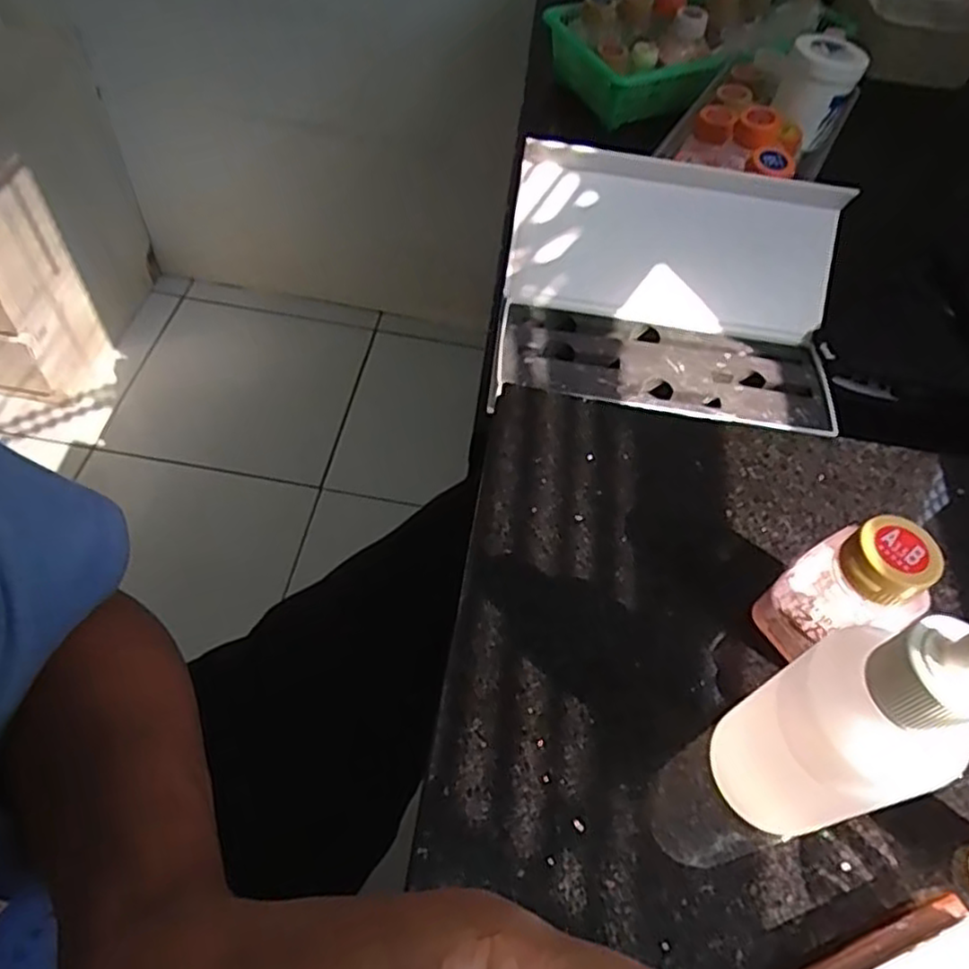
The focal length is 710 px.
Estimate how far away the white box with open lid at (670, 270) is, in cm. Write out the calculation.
Endpoints: (502, 279), (826, 302)
True size: about 21.3 cm
Size in the image = sqrt((826 - 502)^2 + (302 - 279)^2) = 325 px
Depth = focal length * true size / size in the image = 710 * 21.3 / 325 = 46.5 cm
